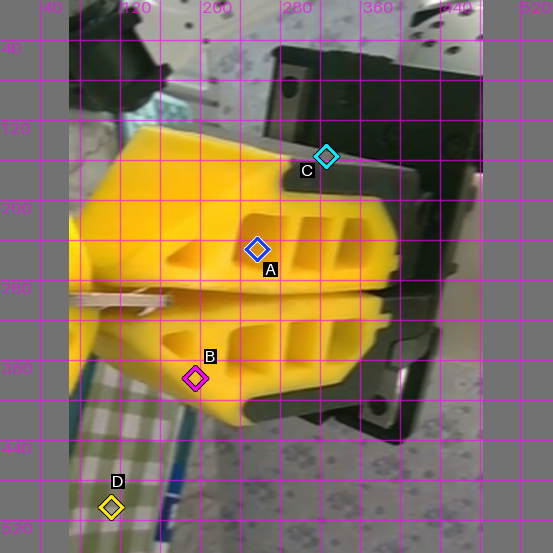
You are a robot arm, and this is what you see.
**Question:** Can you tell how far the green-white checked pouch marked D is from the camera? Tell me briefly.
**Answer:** Roughly 0.644 m from the viewpoint.

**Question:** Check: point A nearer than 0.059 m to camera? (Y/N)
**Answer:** N

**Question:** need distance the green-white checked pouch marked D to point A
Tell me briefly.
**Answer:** Around 0.606 m.

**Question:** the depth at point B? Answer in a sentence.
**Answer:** The depth is 0.110 m.

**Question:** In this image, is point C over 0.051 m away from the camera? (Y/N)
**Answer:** Y

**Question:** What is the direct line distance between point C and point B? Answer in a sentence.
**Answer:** I'd say 0.048 m.

